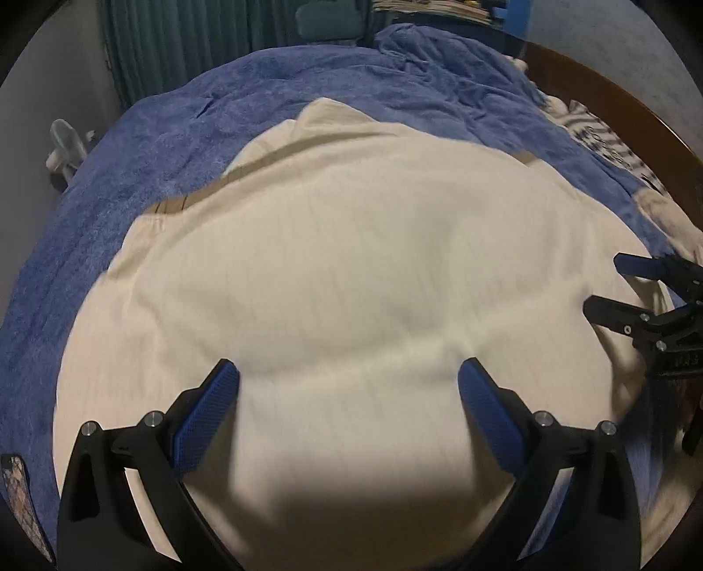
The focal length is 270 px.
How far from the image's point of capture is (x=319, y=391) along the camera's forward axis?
0.335 feet

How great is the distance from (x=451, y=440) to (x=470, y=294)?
64mm

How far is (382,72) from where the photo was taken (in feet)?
1.935

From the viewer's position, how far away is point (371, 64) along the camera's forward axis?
60.6 cm

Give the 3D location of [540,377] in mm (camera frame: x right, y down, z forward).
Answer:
(90, 43, 98)

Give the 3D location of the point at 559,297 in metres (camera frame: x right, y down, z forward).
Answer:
(0.112, 0.006, 0.112)

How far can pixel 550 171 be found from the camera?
27.0 centimetres

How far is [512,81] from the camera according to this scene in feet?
1.829

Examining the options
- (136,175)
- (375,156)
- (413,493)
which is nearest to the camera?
(413,493)

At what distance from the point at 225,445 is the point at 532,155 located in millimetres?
431

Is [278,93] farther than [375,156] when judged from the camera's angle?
Yes

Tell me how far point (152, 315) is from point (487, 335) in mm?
169

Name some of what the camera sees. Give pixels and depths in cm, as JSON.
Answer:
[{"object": "blue blanket", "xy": [145, 145], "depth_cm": 34.6}, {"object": "big cream garment", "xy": [343, 264], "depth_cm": 12.4}]

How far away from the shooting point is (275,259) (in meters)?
0.127

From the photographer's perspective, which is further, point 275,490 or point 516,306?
point 516,306

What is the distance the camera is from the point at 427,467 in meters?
0.084

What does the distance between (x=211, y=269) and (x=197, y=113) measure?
0.625 m

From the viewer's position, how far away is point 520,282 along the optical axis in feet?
0.379
